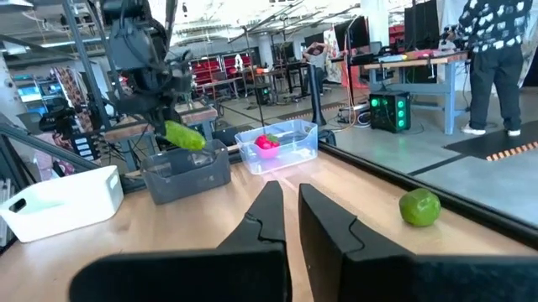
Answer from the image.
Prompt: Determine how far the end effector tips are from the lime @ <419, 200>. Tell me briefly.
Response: 0.333 m from the fingertips.

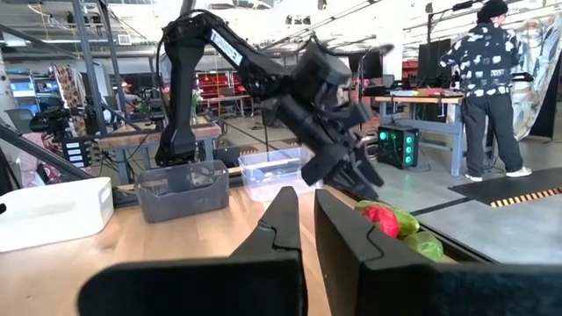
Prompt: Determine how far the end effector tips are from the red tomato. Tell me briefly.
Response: 0.361 m from the fingertips.

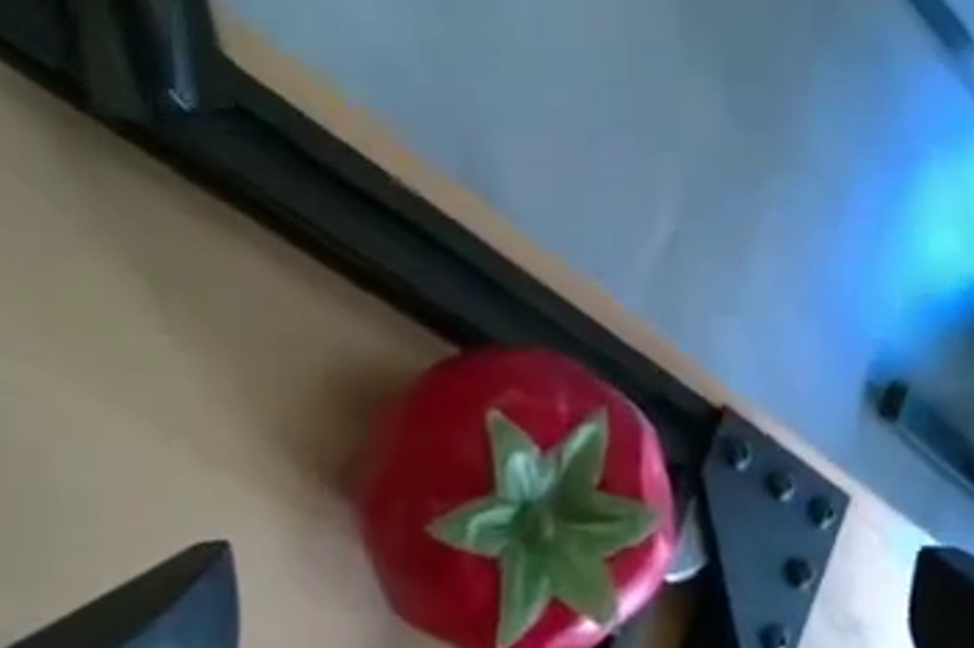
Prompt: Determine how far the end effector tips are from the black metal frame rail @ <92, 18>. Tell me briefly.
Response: 0.148 m from the fingertips.

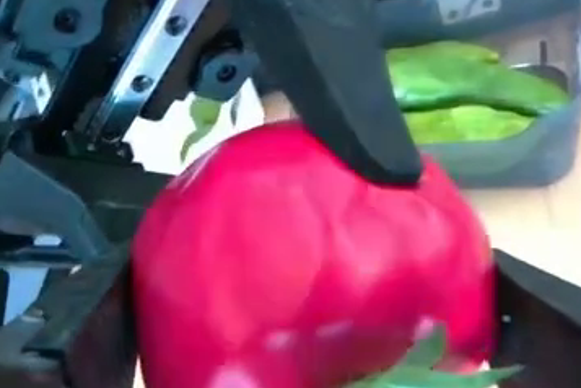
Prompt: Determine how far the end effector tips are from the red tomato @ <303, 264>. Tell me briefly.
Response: 0.026 m from the fingertips.

